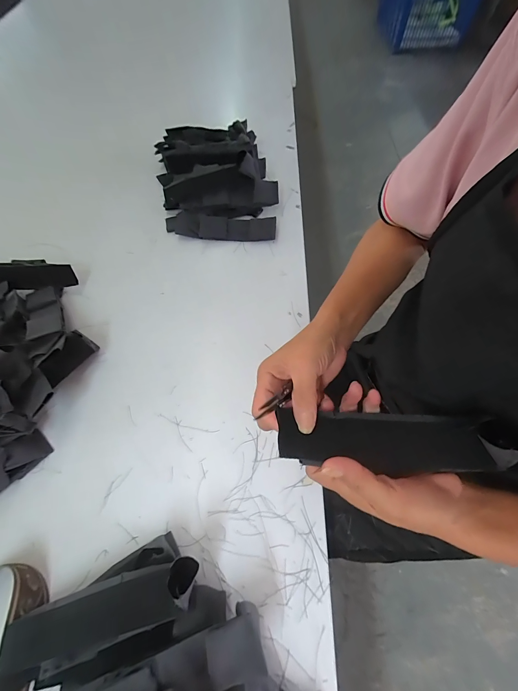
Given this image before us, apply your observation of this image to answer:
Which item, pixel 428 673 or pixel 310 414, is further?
pixel 428 673

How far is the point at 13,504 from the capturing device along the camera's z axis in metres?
0.371

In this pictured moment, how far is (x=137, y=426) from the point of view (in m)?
0.409

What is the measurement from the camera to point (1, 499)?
374 mm

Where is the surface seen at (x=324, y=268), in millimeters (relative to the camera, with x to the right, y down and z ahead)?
(415, -490, 1826)

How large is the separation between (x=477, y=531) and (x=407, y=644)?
1064mm

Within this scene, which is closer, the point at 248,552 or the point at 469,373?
the point at 469,373

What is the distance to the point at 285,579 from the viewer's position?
325 mm

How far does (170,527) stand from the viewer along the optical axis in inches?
13.96

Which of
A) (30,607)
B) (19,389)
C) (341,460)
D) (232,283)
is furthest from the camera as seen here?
(232,283)

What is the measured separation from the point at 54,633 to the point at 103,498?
12.4 cm

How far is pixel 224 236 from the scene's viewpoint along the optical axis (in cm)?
55.5

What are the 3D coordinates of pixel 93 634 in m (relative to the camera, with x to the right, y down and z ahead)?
(-0.152, 0.264, 0.263)

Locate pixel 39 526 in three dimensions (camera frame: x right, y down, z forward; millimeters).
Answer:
(-275, 225, 359)

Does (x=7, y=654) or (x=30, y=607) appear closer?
(x=7, y=654)

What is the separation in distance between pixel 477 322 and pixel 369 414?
0.107 metres

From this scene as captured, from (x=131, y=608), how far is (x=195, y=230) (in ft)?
1.858

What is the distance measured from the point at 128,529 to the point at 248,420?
19.7 cm

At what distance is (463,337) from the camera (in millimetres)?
216

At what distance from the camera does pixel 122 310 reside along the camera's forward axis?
0.509 meters

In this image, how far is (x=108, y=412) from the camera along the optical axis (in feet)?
1.380

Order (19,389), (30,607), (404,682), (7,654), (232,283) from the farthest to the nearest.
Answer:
(404,682)
(232,283)
(19,389)
(30,607)
(7,654)

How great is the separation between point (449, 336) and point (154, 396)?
380mm
